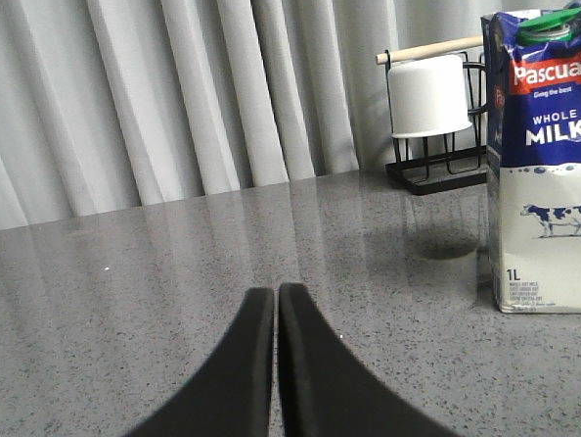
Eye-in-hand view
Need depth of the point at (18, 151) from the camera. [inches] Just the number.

30.2

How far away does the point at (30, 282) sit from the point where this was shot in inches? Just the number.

21.8

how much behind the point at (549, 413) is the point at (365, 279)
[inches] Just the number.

6.6

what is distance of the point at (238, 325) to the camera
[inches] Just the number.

3.8

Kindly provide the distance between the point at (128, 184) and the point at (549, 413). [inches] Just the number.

27.5

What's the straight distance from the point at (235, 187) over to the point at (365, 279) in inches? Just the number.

16.0

